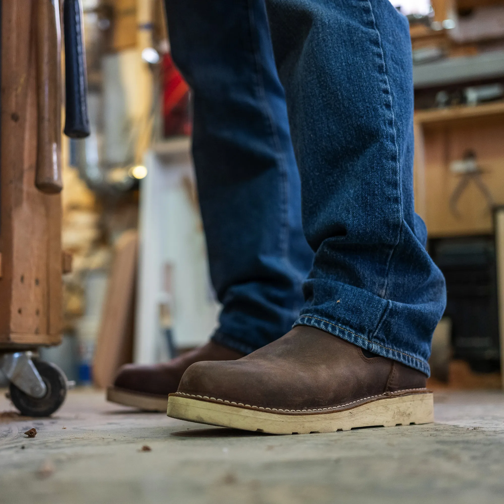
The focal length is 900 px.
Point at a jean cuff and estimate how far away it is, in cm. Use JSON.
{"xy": [364, 342], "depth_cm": 99.4}
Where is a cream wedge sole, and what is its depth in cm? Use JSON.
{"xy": [308, 422], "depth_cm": 94.0}
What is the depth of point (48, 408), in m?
1.24
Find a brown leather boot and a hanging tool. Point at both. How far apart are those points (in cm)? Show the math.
Brown leather boot: at (303, 388), depth ≈ 94.5 cm
Hanging tool: at (466, 178), depth ≈ 279.0 cm
Difference across the image ≈ 71.6 cm
Depth difference = 279.0 - 94.5 = 184.5 cm
Total distance = √(difference across the image² + depth difference²) = √(71.6² + 184.5²) = 197.9 cm
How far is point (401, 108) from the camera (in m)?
1.02
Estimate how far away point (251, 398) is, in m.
0.92
